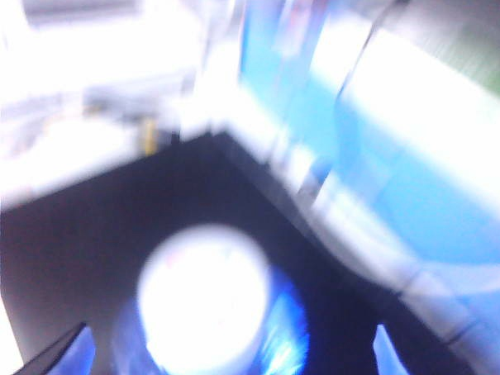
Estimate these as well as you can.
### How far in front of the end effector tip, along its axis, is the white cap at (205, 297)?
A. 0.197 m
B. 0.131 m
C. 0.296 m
B.

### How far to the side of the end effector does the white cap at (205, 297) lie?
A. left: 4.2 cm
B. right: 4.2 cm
A.

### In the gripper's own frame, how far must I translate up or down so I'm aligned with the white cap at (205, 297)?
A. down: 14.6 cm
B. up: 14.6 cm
A.

